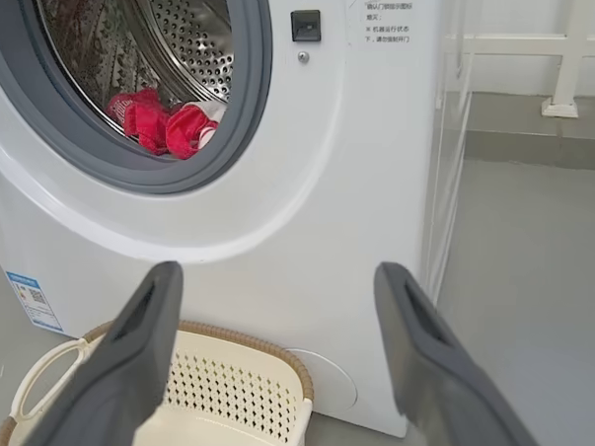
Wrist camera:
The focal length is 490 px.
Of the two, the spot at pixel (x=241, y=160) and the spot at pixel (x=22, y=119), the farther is the spot at pixel (x=22, y=119).
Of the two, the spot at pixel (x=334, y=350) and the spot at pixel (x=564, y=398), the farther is the spot at pixel (x=564, y=398).
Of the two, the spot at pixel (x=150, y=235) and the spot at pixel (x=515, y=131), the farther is the spot at pixel (x=515, y=131).
